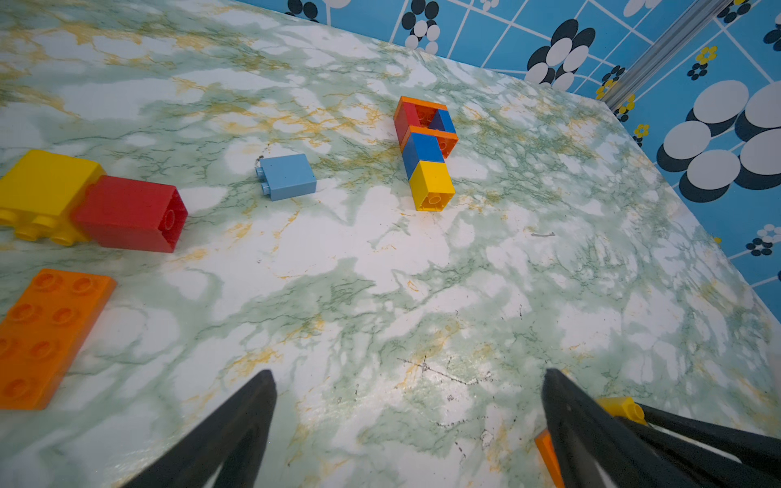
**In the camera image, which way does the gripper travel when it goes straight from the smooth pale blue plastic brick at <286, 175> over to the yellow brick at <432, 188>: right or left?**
Right

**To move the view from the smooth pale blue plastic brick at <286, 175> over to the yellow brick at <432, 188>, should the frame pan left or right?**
Right

